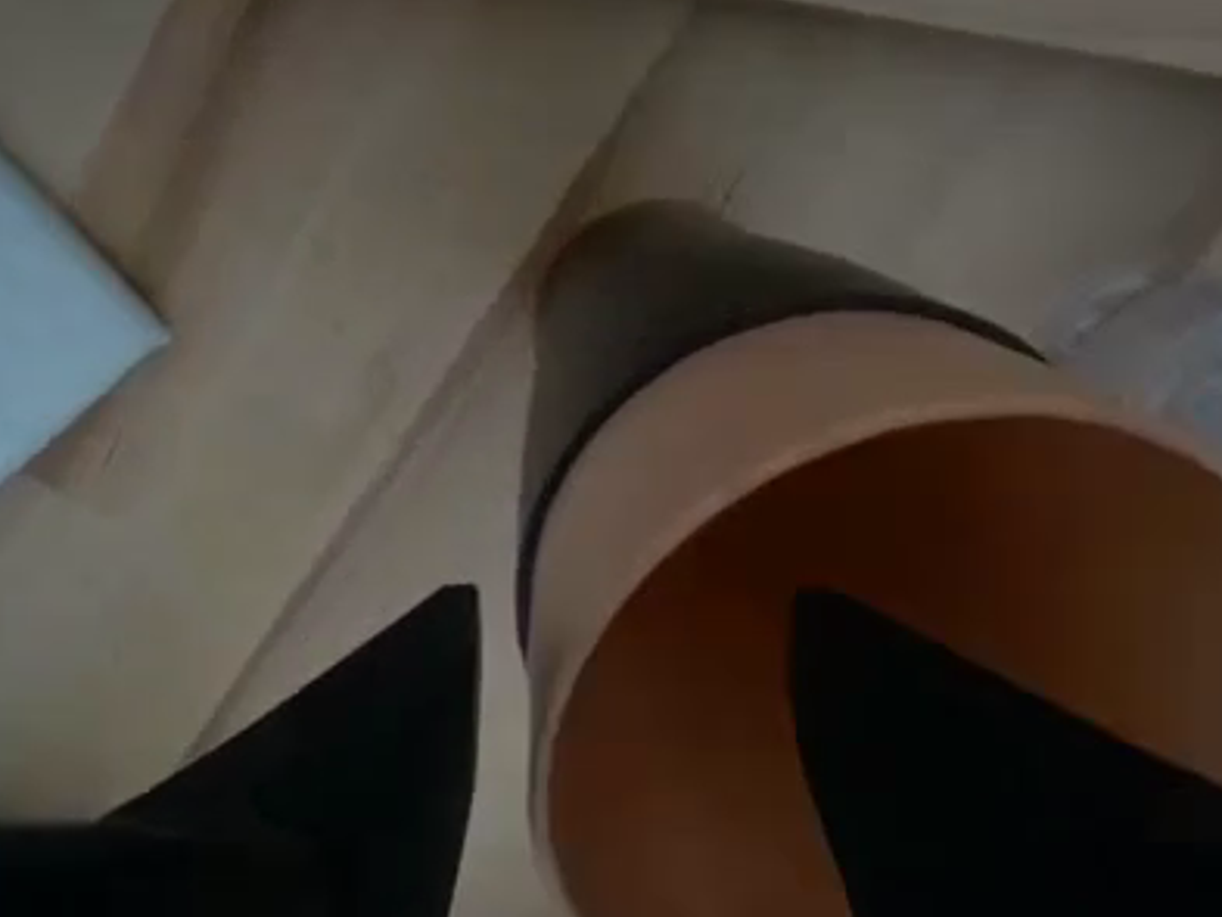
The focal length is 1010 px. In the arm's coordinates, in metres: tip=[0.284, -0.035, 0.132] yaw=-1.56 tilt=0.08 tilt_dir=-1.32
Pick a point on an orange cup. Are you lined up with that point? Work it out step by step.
Orange cup: at (984, 557)
Where the gripper would land: (548, 353)
Offset right in the image ≈ 0.049 m
Offset up in the image ≈ -0.003 m
Image right, in the arm's axes = (cos(yaw), sin(yaw)) = (cos(-1.56), sin(-1.56)) = (0.011, -1.000)
Image up, in the arm's axes = (-sin(yaw), cos(yaw)) = (1.000, 0.011)
Move = offset right × image right + offset up × image up = 0.049 × (0.011, -1.000) + (-0.003) × (1.000, 0.011) = (-0.002, -0.049) m
Target = tip + move = (0.284, -0.035) + (-0.002, -0.049) = (0.282, -0.084) m
Distance to move = √((-0.002)² + (-0.049)²) = 0.049 m
Lined up (within 0.02 m)? 0.049 ≥ 0.02, so no
